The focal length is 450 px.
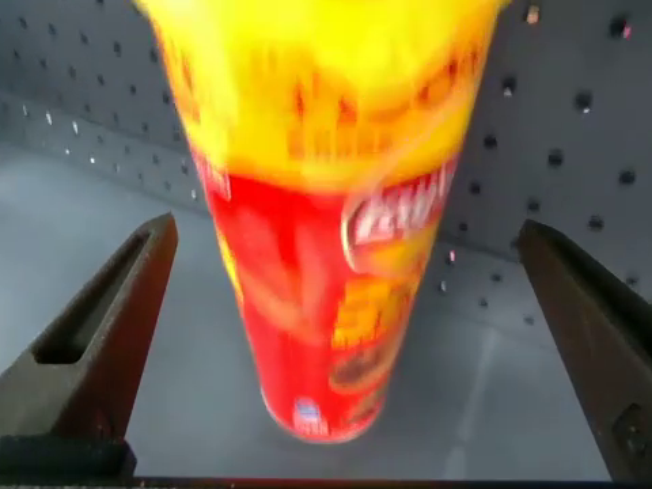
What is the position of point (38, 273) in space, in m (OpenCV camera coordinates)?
(-0.204, 0.021, 0.311)

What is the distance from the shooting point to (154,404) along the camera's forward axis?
247 mm

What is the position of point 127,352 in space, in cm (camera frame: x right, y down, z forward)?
(-4.0, 2.2, 8.8)

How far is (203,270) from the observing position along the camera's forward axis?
1.011 feet

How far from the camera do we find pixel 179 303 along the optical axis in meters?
0.291

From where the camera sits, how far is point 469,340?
266 millimetres

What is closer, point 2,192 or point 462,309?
point 462,309

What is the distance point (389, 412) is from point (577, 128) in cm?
16.8

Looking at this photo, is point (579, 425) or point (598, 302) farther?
point (579, 425)

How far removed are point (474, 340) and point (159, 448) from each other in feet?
0.611

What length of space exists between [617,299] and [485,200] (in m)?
0.113

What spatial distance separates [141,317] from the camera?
0.096 metres

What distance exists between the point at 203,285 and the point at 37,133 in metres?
0.187

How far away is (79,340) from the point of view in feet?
0.265

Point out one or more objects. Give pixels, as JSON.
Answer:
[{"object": "upright can", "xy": [322, 313]}]

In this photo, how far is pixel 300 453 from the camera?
23.0cm

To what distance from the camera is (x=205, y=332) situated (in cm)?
27.7
